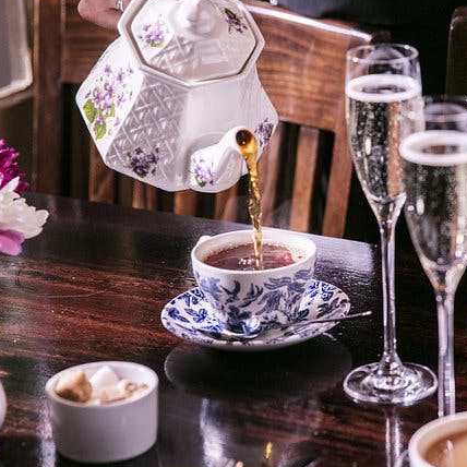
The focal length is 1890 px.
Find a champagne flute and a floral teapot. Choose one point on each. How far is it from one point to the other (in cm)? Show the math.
Champagne flute: at (384, 191), depth ≈ 126.1 cm
Floral teapot: at (178, 87), depth ≈ 129.3 cm
Gap in the image plane ≈ 15.9 cm
Depth gap = 129.3 - 126.1 = 3.2 cm
Total distance = √(gap in the image plane² + depth gap²) = √(15.9² + 3.2²) = 16.2 cm
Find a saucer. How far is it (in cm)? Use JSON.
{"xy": [204, 322], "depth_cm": 133.8}
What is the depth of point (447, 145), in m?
1.12
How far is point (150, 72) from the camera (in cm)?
129.0
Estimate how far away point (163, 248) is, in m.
1.51
